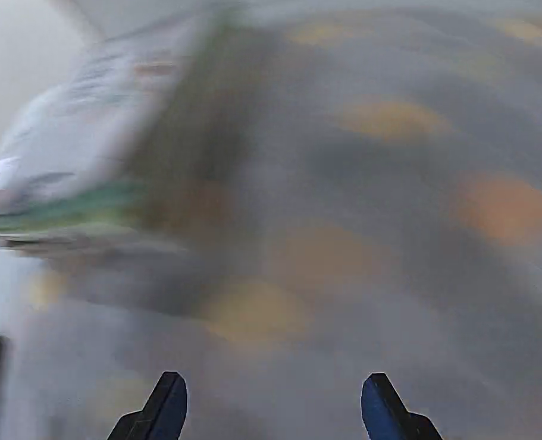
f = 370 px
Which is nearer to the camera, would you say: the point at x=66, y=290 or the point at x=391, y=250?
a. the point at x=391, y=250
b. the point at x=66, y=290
a
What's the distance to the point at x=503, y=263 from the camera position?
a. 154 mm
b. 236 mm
a
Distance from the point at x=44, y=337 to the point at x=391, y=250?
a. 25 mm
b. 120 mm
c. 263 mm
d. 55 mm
c
